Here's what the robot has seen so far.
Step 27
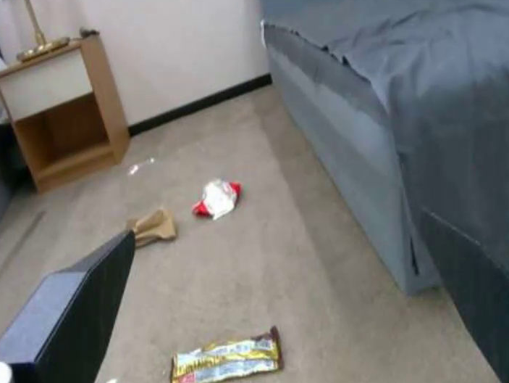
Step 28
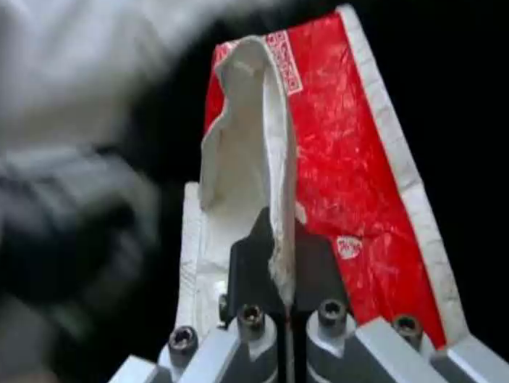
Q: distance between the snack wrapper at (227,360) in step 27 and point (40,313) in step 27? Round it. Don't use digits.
Fifty-eight centimetres
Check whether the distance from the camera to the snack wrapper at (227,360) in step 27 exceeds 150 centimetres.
No
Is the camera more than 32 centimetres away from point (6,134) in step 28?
Yes
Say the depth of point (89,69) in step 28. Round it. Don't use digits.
Forty-seven centimetres
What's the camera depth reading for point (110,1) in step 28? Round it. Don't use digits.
Forty-seven centimetres
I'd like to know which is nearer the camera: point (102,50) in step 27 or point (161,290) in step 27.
Point (161,290) in step 27
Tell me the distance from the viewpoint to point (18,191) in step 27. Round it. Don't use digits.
One hundred seventy-seven centimetres
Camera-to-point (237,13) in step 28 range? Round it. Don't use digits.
Fifty-three centimetres
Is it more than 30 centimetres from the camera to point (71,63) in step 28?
Yes
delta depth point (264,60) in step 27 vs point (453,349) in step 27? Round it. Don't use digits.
One hundred forty-one centimetres
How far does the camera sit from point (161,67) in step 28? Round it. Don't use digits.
Fifty-one centimetres
